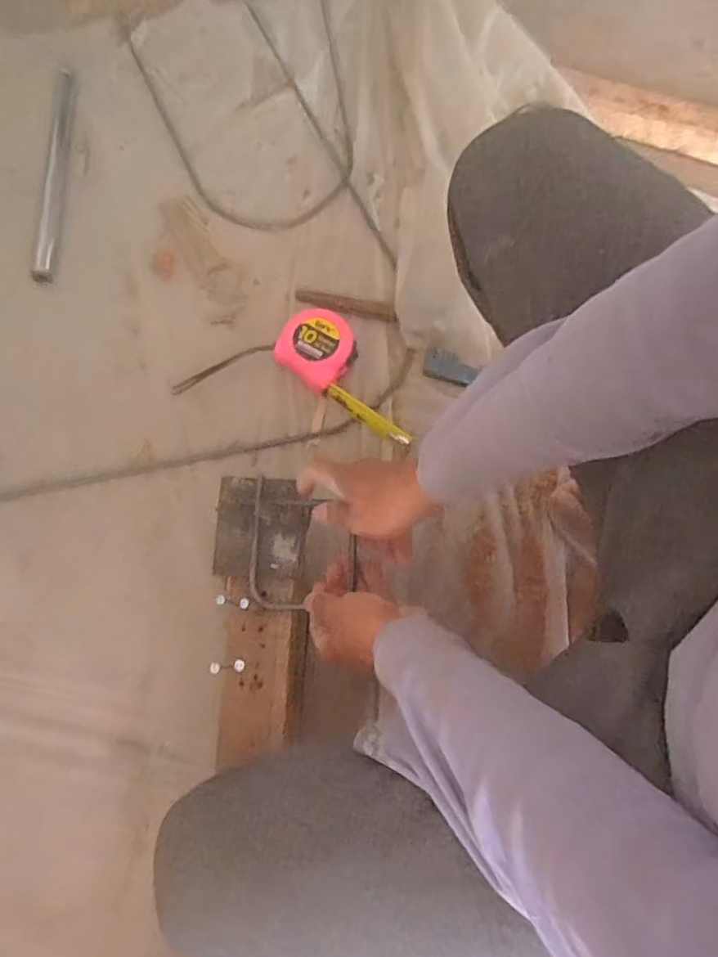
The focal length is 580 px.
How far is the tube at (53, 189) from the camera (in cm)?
77.3
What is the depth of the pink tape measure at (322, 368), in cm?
67.6
